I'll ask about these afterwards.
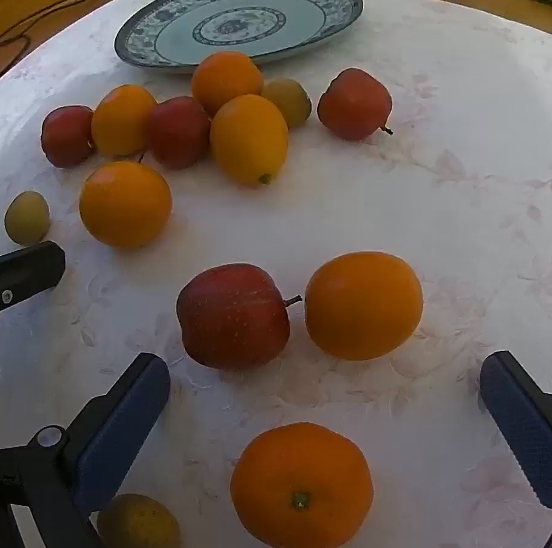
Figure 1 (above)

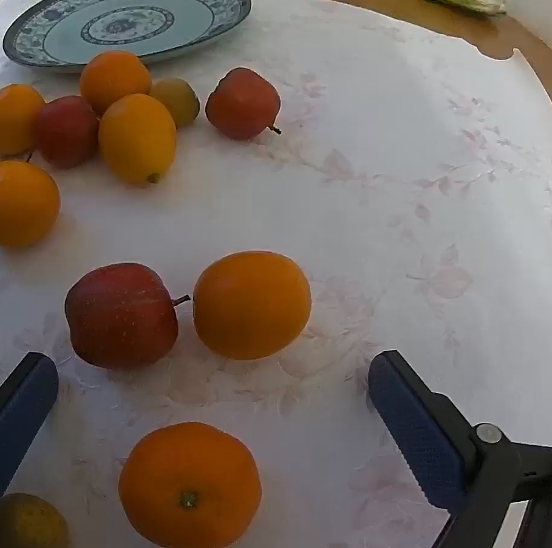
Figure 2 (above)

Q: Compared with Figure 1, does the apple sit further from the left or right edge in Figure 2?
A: right
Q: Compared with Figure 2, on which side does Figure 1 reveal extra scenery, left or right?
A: left
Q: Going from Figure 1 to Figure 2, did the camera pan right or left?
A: right
